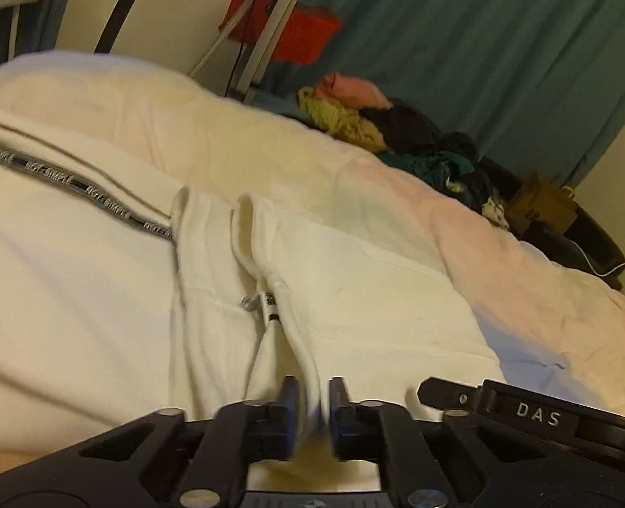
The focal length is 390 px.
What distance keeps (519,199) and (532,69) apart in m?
0.630

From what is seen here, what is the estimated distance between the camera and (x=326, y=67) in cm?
153.1

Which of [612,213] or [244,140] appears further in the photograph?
[612,213]

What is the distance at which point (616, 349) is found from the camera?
620 millimetres

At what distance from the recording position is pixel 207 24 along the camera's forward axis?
146.7cm

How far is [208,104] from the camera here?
1.710 feet

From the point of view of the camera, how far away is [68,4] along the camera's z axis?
1.298 metres

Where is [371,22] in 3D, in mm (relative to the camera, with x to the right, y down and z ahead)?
(239, -973, 1418)

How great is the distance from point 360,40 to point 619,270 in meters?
1.538

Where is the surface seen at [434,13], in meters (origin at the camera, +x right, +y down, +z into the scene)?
(0.508, -1.034, 1.378)

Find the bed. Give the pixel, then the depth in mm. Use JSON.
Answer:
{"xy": [351, 190], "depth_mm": 543}

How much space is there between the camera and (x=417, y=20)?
1402mm

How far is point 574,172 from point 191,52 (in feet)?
6.587

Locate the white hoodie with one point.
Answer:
[50, 269]

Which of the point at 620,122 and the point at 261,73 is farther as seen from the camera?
the point at 620,122

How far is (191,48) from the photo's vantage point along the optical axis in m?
1.520

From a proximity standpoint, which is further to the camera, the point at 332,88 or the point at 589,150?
the point at 589,150

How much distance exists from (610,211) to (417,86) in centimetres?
114.8

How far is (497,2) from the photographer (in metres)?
1.308
